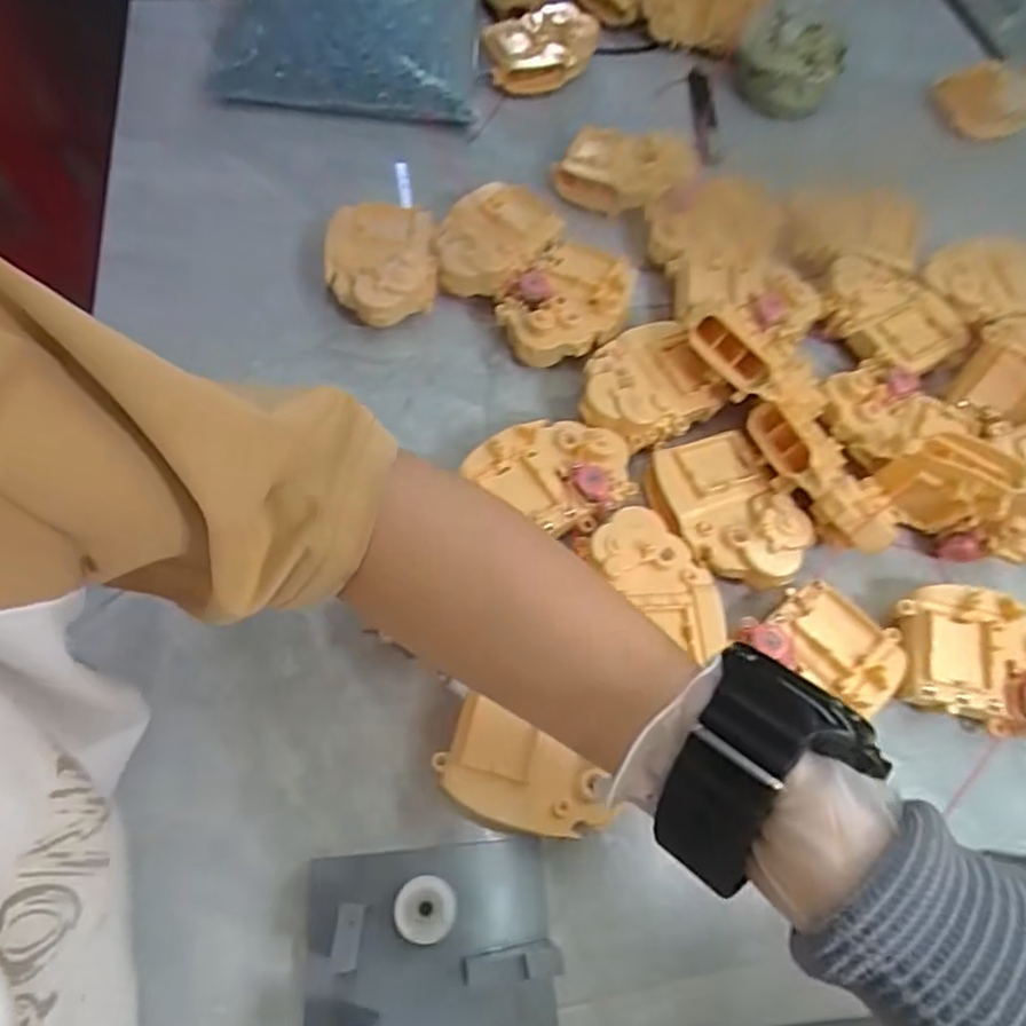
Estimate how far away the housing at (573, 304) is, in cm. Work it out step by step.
Endpoints: (510, 349), (628, 262)
Physical size ≈ 10.1 cm
Size in pixels = √((628 - 510)² + (349 - 262)²) = 147 px
Focal length ≈ 720 px
Depth = focal length × physical size / size in pixels = 720 × 10.1 / 147 = 49.5 cm
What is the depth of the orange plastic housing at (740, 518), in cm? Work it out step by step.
Endpoints: (677, 445), (787, 583)
Physical size ≈ 10.2 cm
Size in pixels = √((787 - 677)² + (583 - 445)²) = 176 px
Depth = focal length × physical size / size in pixels = 720 × 10.2 / 176 = 41.7 cm
